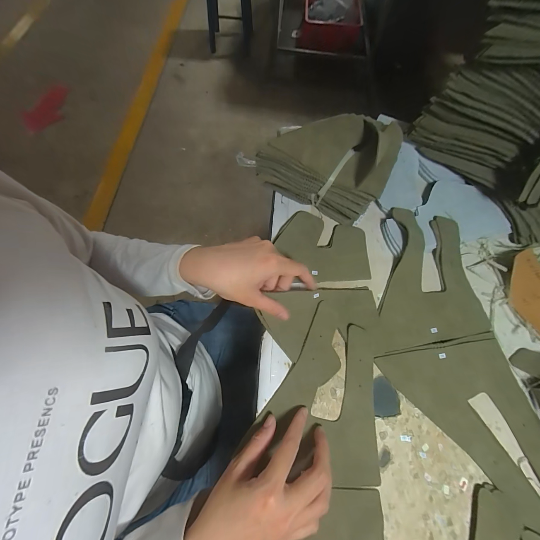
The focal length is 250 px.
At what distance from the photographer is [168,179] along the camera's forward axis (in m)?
1.502

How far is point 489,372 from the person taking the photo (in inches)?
11.91

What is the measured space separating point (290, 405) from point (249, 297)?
0.129 metres

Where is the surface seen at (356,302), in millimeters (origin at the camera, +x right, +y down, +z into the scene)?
(110, 41, 324)

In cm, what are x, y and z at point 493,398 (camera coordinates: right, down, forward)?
(25.8, 14.8, 29.4)

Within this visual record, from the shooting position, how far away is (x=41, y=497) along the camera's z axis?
137 millimetres

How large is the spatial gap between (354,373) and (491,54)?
1.200 feet

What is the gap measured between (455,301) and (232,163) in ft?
4.868

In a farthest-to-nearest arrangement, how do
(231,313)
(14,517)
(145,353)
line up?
(231,313) → (145,353) → (14,517)

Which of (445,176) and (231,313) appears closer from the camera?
(445,176)

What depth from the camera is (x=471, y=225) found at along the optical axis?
372 mm

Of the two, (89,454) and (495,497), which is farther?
(495,497)

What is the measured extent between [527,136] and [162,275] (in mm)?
451

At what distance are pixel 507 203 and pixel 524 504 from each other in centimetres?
35.7

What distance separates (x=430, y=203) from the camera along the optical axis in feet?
1.224

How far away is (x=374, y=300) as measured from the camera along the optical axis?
327 mm

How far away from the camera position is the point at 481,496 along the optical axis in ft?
0.840

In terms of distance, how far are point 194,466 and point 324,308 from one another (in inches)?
10.62

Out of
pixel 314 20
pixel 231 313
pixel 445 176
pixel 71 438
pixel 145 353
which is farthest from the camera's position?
pixel 314 20

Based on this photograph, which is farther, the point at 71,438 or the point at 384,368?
the point at 384,368

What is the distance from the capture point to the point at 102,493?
164mm

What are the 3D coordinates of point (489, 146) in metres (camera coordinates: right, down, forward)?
(0.286, -0.161, 0.332)

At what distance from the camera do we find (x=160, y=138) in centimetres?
171.2
